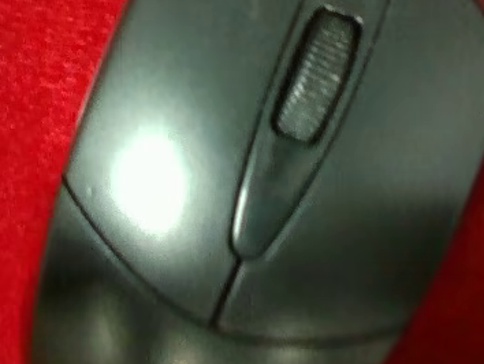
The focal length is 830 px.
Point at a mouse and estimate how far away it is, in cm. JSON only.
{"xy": [294, 101], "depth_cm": 11.5}
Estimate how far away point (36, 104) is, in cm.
14.9
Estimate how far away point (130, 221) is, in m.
0.12
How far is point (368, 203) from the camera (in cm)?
11.8
